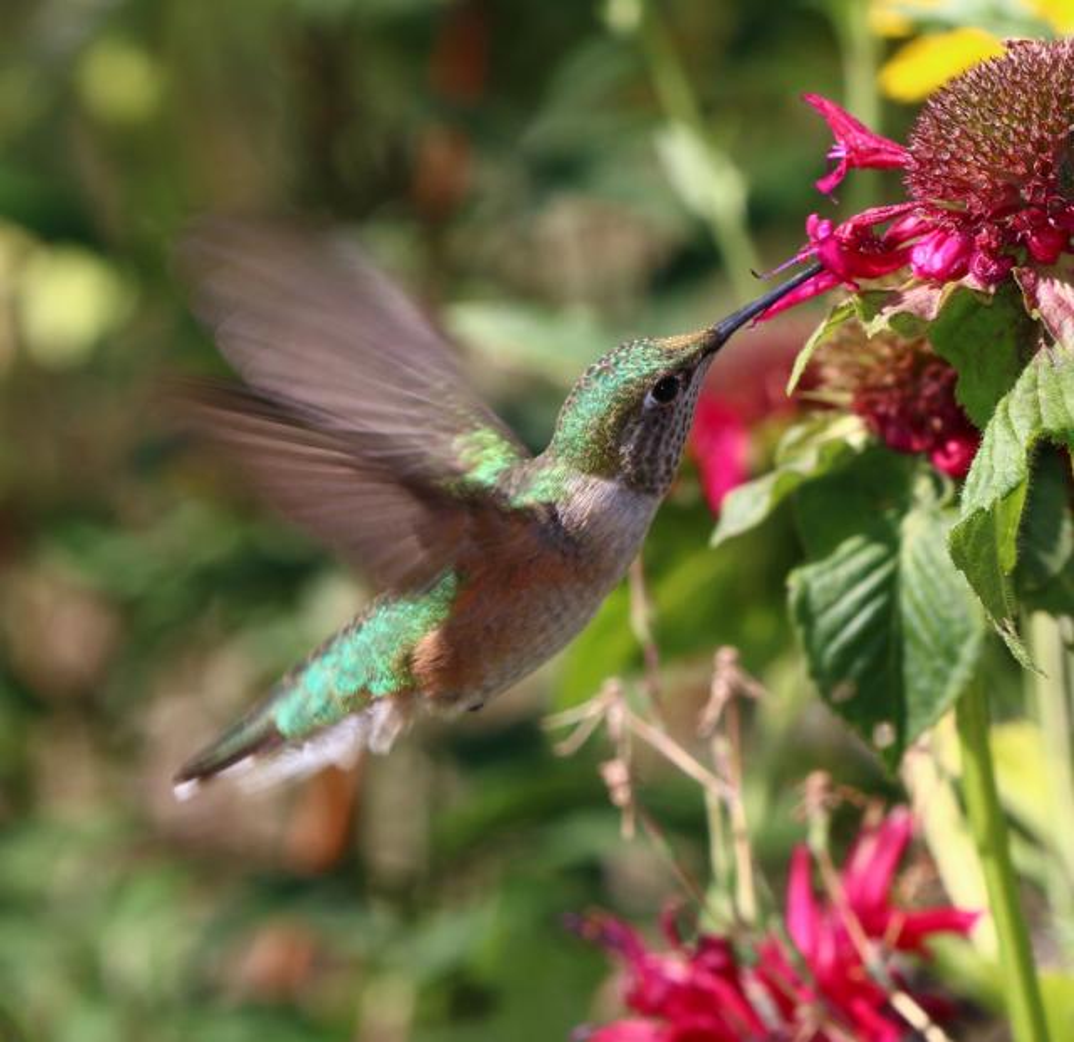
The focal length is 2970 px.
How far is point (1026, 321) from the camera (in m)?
0.28
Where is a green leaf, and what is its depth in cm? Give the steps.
Position in the image: (883, 599)
Endpoints: (866, 455), (900, 757)
Size in the image = sqrt((900 - 866)^2 + (757 - 455)^2) = 304 px
True size ≈ 3.1 cm
Depth = focal length * true size / size in the image = 2970 * 3.1 / 304 = 30.3 cm
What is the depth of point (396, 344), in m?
0.34
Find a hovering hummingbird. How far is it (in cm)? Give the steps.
Position in the image: (422, 489)
Endpoints: (291, 232), (517, 675)
Size in the image = sqrt((517 - 291)^2 + (675 - 232)^2) = 497 px
True size ≈ 5.5 cm
Depth = focal length * true size / size in the image = 2970 * 5.5 / 497 = 32.9 cm
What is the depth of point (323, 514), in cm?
31.5
